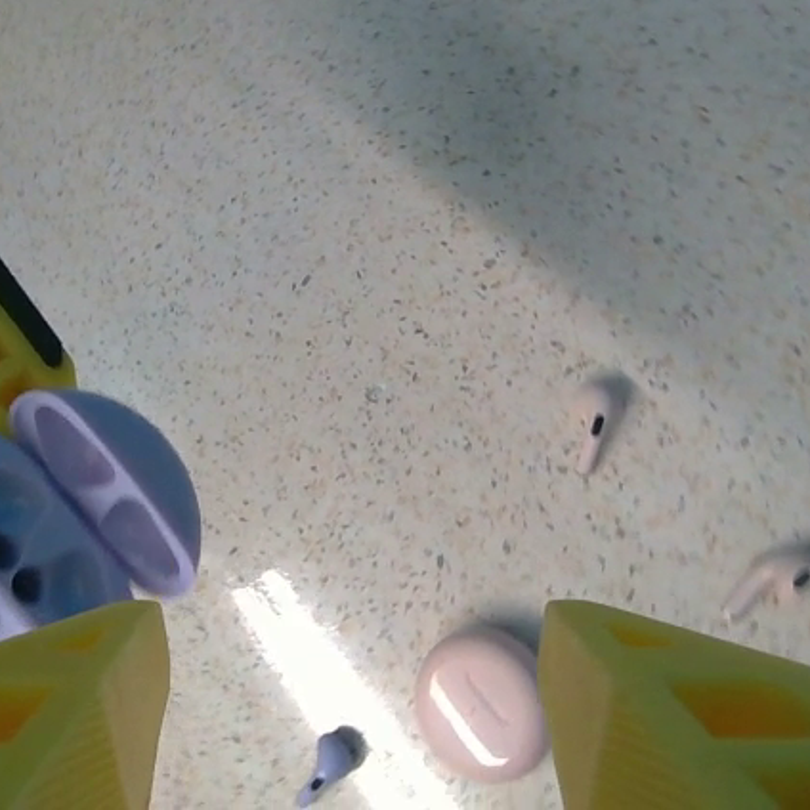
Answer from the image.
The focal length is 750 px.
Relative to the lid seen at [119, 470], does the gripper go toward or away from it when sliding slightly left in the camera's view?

toward

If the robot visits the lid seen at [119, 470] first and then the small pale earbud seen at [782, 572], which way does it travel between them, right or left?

right

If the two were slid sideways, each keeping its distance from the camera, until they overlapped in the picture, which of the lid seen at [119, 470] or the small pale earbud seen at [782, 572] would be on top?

the lid

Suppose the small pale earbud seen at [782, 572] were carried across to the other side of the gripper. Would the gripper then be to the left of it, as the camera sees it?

no

